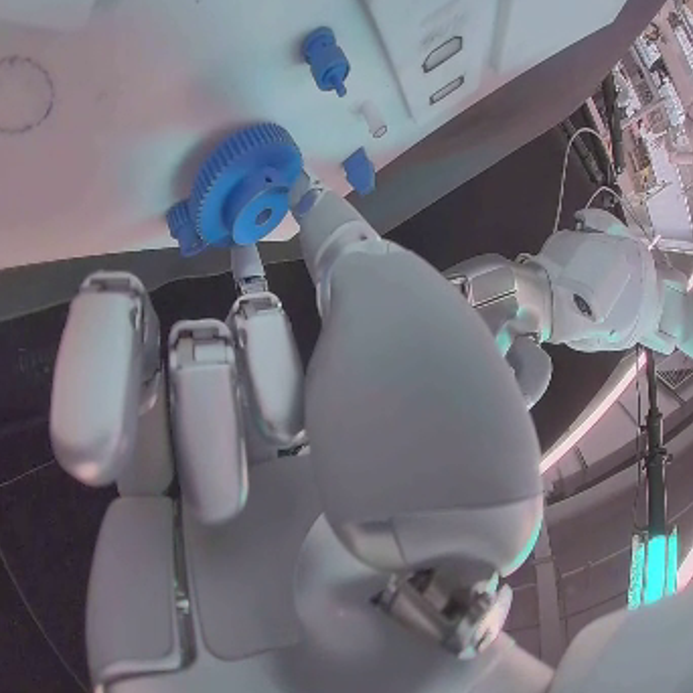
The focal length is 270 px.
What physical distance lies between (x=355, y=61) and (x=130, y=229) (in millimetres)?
135

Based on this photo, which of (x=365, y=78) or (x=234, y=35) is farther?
(x=365, y=78)

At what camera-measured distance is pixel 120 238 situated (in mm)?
113

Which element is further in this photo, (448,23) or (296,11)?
(448,23)

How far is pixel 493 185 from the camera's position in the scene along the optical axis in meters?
0.558

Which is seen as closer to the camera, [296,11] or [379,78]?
[296,11]

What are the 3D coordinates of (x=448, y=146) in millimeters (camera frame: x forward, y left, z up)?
(263, -121, 176)

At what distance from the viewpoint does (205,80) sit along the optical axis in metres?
0.064

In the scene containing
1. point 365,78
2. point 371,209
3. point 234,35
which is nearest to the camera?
point 234,35

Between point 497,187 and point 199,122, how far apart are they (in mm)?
679

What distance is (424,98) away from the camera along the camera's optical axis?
13.2 cm

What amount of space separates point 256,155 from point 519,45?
0.176 meters

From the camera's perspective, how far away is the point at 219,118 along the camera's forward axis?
0.085 meters

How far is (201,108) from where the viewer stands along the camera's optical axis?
7.4 centimetres

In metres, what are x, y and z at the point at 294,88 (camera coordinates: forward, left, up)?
(0.091, 0.021, 0.086)

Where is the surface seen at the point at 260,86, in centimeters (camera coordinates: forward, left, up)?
(8.1, 3.2, 7.9)

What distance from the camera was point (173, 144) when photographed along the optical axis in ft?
0.268

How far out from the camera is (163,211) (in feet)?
0.385

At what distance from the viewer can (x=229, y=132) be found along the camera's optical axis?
0.095 meters

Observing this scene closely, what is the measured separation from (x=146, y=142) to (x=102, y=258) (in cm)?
8.8

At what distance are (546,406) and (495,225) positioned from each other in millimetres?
813

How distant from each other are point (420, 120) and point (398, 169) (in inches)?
4.13

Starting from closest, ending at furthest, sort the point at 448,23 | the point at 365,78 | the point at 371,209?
the point at 448,23 < the point at 365,78 < the point at 371,209
